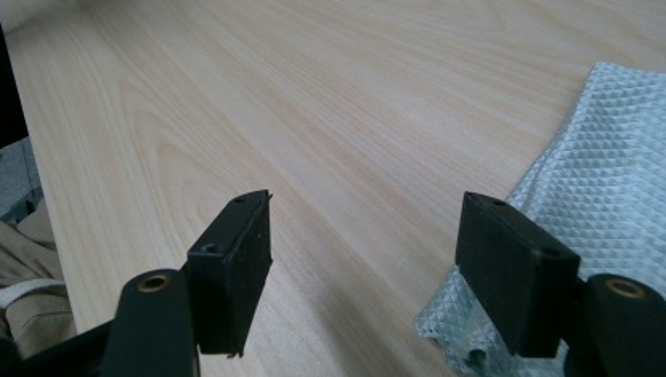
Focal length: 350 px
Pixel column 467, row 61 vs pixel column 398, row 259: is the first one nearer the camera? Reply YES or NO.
NO
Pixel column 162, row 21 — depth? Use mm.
272 mm
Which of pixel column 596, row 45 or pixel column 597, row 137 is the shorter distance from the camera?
pixel column 597, row 137
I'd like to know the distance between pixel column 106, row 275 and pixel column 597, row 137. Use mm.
201 mm
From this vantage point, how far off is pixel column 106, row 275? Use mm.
153 mm
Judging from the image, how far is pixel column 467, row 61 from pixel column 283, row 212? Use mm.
111 mm
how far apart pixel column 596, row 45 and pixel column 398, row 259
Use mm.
127 mm
